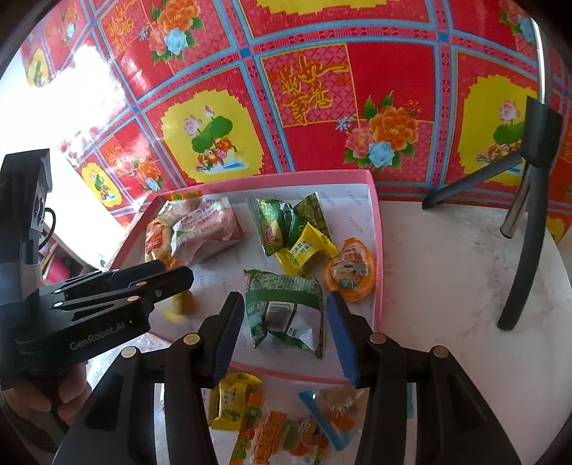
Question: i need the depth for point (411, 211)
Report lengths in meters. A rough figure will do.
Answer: 0.18 m.

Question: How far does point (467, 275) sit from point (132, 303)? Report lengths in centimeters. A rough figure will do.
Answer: 22 cm.

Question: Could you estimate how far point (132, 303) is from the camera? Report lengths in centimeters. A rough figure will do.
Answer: 8 cm.

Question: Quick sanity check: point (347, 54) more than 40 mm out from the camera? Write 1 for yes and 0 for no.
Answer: 1

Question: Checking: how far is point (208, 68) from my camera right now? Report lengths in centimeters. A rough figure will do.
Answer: 13 cm.

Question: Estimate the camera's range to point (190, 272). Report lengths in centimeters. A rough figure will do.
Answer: 16 cm.

